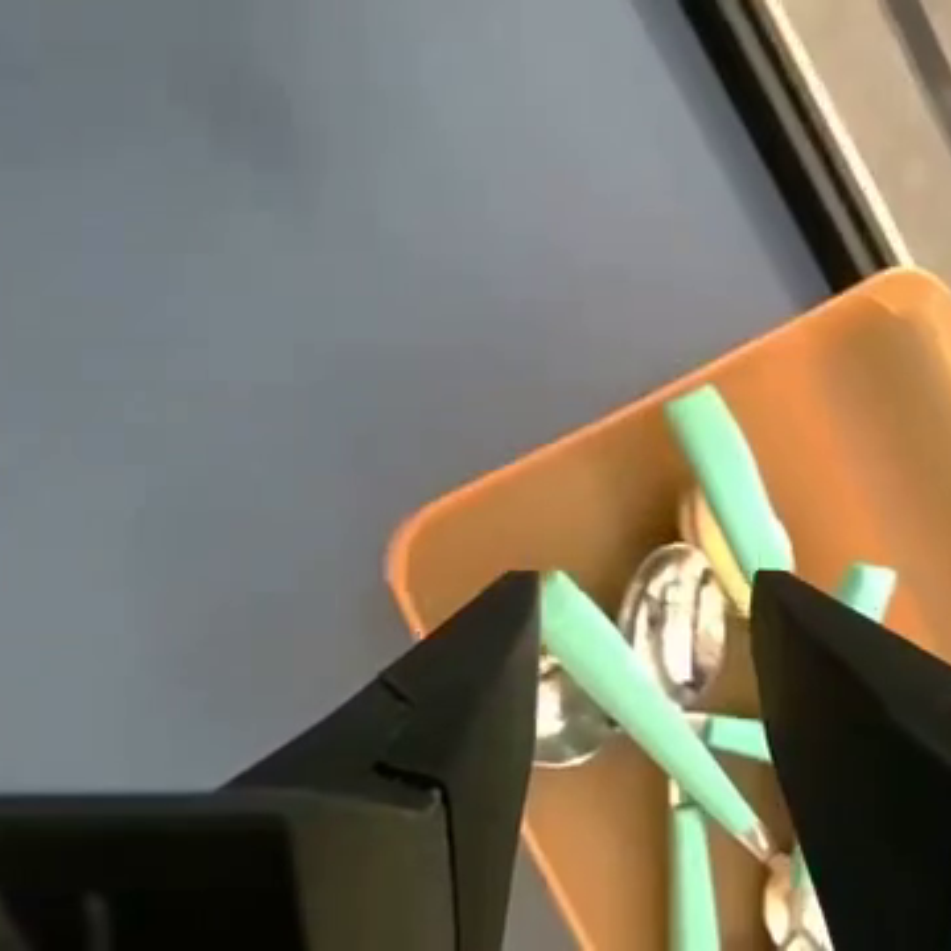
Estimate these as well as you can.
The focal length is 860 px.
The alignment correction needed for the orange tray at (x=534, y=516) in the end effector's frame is 0.026 m left and 0.052 m down.
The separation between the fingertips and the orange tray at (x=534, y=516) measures 0.166 m.
